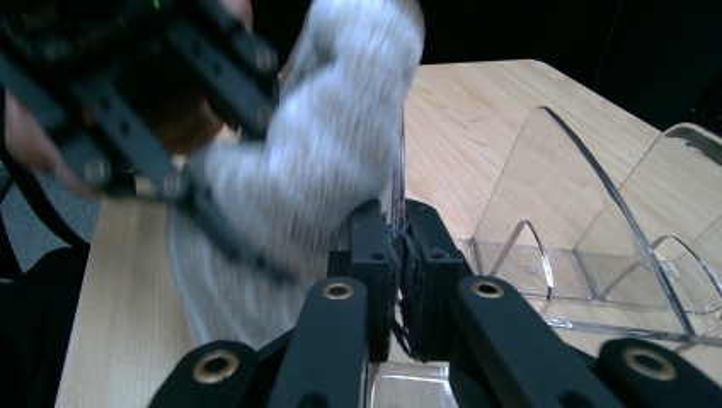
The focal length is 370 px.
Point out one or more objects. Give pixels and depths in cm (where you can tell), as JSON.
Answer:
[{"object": "rack", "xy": [588, 221]}, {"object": "cloth", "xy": [324, 162], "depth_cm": 11.5}]

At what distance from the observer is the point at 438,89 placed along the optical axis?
48.4 centimetres

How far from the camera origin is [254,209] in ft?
0.38

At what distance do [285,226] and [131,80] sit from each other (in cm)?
7.4

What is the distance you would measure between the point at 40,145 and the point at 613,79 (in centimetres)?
162.1

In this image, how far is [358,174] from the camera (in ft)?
0.38

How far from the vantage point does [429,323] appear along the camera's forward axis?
0.259 ft

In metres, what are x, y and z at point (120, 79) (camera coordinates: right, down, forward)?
(-0.079, -0.041, 0.121)

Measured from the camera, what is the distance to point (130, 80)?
0.13 m

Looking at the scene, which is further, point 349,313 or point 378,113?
point 378,113

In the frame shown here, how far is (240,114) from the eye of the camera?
12.7 centimetres

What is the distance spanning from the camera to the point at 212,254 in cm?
12.6

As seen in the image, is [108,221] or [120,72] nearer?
[120,72]

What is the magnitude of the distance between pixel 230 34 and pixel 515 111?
1.341ft

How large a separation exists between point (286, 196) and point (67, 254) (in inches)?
12.52

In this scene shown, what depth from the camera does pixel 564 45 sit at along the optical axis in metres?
1.30

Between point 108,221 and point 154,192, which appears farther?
point 108,221

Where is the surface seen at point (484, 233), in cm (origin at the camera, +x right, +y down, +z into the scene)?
(9.6, 2.3, 28.6)
